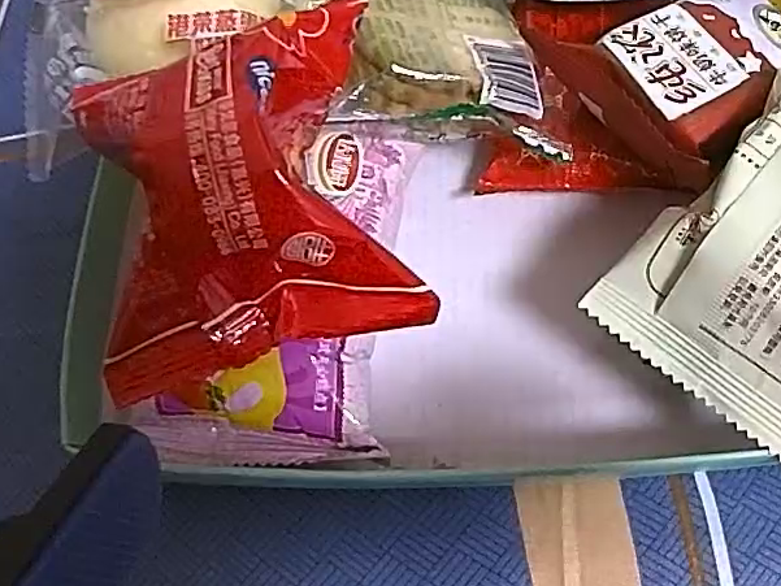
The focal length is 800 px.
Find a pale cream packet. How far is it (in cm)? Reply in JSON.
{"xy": [755, 293], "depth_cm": 16.2}
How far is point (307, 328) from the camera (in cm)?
14.7
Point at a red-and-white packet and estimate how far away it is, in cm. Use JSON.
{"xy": [250, 264], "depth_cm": 13.9}
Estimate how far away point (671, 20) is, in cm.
21.1
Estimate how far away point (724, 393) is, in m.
0.17
